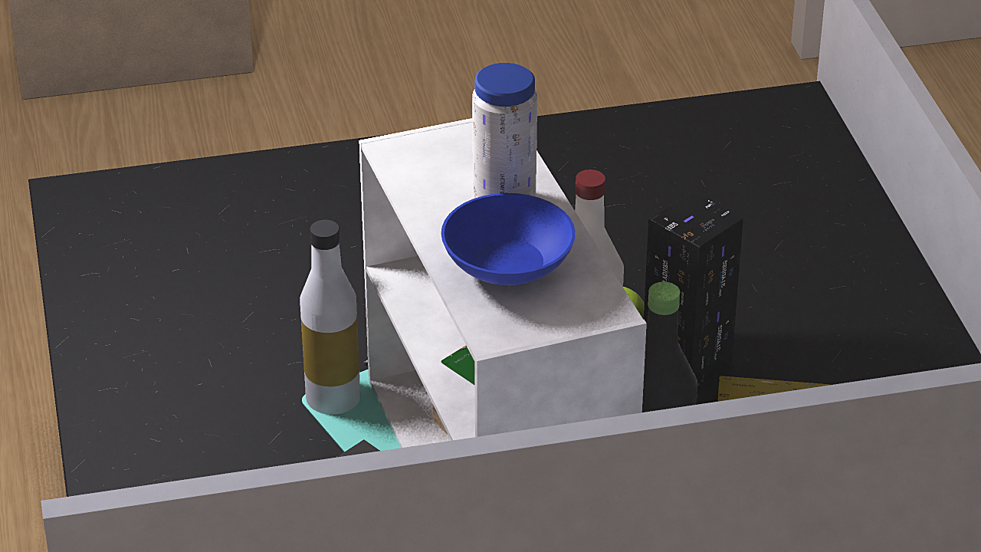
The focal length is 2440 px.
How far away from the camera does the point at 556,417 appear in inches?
90.79

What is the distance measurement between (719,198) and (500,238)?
670 mm

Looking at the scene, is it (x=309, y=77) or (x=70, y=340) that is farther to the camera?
(x=309, y=77)

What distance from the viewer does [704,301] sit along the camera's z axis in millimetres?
2629

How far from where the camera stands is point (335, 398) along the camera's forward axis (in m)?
2.649

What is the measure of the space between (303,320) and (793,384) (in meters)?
0.539

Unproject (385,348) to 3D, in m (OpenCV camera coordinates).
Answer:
(-0.115, 0.079, 2.678)

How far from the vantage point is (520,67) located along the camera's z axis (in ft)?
7.682

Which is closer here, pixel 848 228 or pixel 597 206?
pixel 597 206

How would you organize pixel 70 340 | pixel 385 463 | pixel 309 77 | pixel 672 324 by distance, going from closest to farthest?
pixel 385 463, pixel 672 324, pixel 70 340, pixel 309 77

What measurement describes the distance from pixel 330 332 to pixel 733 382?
444 millimetres

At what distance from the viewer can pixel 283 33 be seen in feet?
14.417

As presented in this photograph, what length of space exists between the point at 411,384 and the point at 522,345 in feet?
1.519

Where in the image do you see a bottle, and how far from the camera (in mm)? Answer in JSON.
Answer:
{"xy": [329, 326], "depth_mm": 2587}

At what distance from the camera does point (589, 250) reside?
236.2 centimetres

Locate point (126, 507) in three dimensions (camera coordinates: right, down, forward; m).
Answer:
(-0.269, 0.172, 1.810)

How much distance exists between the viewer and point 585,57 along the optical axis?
4331 millimetres

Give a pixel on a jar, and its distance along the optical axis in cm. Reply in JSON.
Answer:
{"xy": [504, 130], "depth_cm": 232.6}

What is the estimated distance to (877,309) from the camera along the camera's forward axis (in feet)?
9.219
